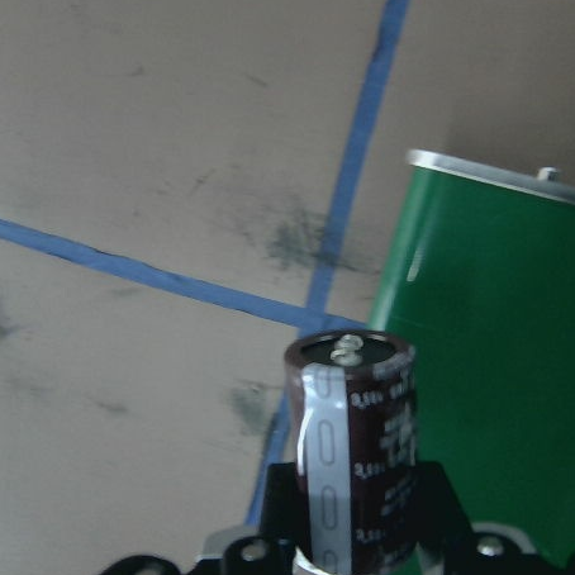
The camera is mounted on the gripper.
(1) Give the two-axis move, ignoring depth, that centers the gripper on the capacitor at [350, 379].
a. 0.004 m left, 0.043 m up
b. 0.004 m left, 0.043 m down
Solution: a.
